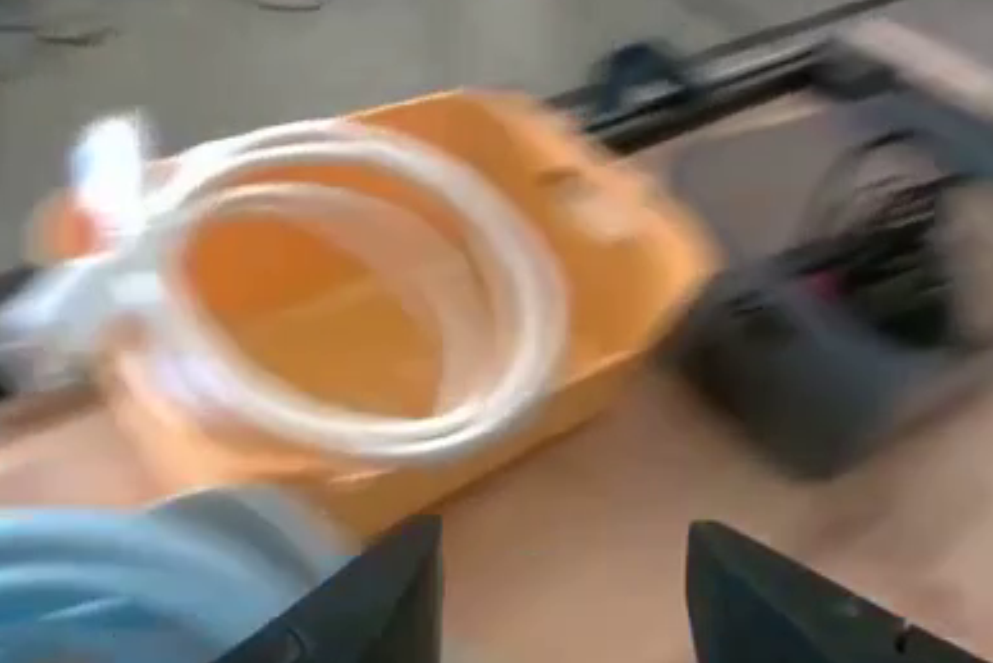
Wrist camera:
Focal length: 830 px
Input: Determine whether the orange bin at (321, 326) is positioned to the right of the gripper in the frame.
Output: Nope
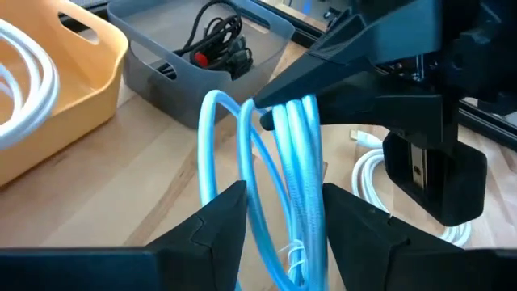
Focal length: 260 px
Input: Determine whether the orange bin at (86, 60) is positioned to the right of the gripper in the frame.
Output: Nope
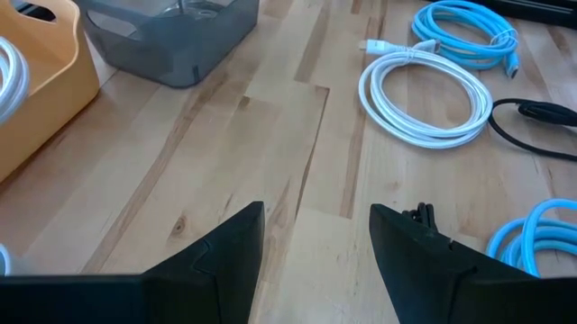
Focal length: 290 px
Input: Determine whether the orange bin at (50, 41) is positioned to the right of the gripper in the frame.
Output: Nope
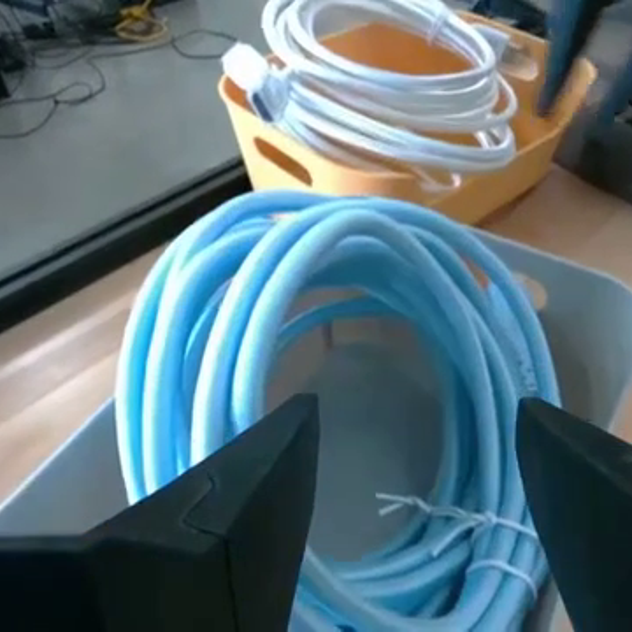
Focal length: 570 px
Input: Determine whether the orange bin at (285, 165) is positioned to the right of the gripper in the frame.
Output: Nope
